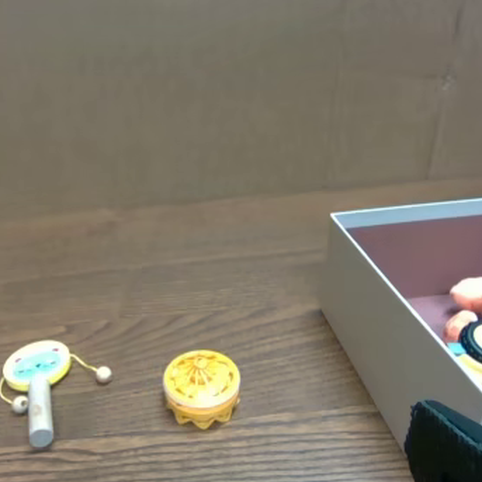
open gripper how much for the yellow toy in mm? Just the number. Answer: 49
The yellow toy at (201, 387) is how far from the drum at (35, 371) in mm? Just the number. Answer: 127
Depth estimate for the drum, please. Give it in mm. Just the number. Answer: 337
